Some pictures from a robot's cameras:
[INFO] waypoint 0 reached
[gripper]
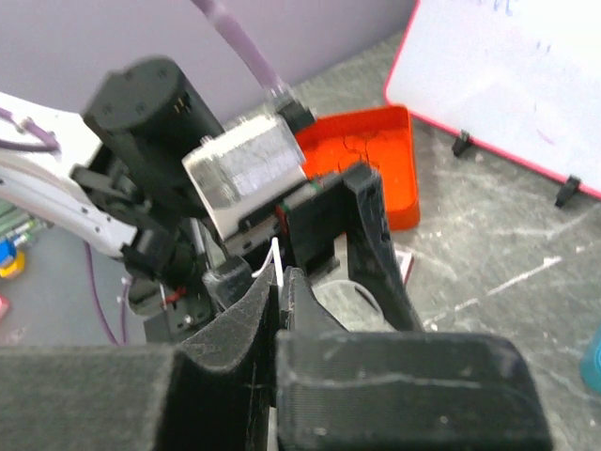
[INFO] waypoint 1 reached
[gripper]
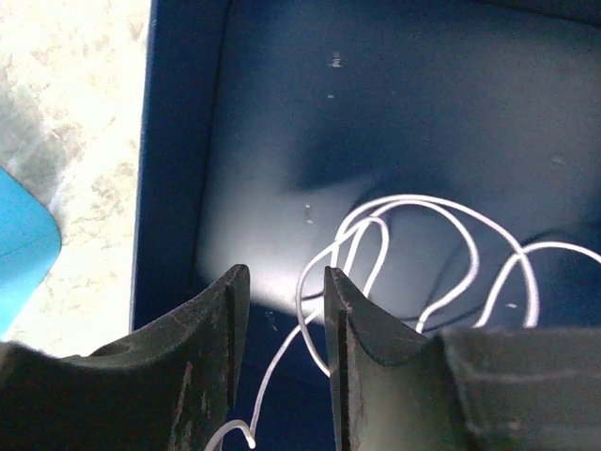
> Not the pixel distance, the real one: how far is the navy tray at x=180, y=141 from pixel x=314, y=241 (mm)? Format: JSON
{"value_mm": 73}
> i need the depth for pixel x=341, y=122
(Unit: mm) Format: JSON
{"value_mm": 165}
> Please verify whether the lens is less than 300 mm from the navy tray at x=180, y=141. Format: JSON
{"value": true}
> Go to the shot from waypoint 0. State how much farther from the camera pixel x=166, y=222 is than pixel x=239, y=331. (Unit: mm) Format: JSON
{"value_mm": 232}
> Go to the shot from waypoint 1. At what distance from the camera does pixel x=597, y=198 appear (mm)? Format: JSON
{"value_mm": 154}
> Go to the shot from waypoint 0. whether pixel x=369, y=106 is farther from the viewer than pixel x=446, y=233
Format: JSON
{"value": true}
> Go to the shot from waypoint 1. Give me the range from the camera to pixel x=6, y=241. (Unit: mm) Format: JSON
{"value_mm": 186}
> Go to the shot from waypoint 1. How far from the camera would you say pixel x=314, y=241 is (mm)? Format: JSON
{"value_mm": 185}
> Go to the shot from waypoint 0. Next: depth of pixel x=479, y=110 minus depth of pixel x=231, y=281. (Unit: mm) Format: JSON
{"value_mm": 371}
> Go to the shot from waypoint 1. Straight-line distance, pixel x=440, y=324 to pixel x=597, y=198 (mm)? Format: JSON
{"value_mm": 81}
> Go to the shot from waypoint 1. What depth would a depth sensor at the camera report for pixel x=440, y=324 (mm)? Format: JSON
{"value_mm": 185}
